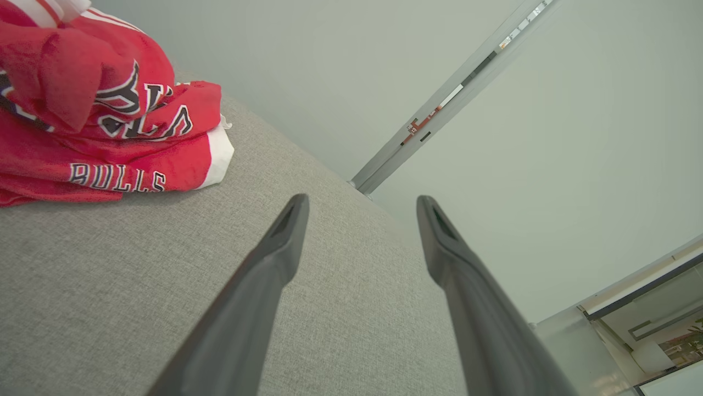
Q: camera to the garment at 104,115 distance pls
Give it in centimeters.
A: 17.3 cm
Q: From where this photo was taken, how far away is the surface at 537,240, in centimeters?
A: 87.4 cm
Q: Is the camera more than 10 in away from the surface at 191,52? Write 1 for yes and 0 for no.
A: 1
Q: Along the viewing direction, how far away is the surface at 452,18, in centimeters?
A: 58.2 cm
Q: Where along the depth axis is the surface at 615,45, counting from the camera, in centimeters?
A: 58.1 cm
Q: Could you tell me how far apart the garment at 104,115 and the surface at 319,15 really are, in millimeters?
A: 552 mm
